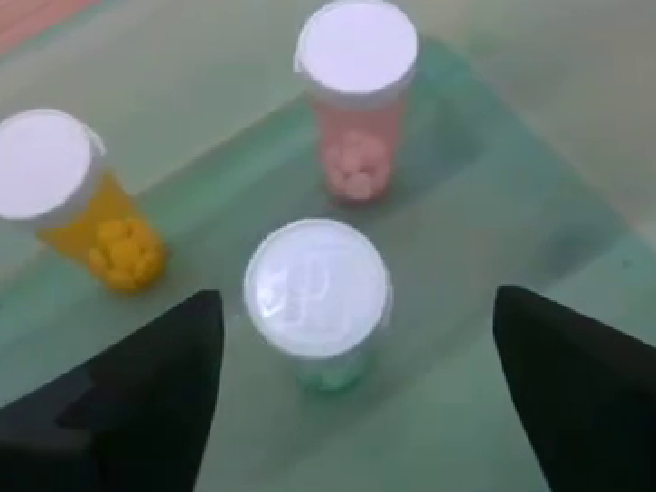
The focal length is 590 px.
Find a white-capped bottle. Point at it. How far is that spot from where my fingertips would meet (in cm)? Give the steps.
Where the fingertips would meet: pixel (355, 314), depth ~ 11.0 cm
White-capped bottle: pixel (318, 295), depth ~ 11.2 cm
Ahead = object depth - fingertip depth = 11.2 - 11.0 = 0.2 cm
Right of the fingertips ~ -0.7 cm
Down from the fingertips ~ -0.3 cm
Straight-line distance = sqrt(ahead**2 + right**2 + down**2) = sqrt(0.2**2 + (-0.7)**2 + (-0.3)**2) = 0.8 cm
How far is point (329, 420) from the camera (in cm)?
15.9
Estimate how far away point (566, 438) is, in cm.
8.1
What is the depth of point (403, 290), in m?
0.172
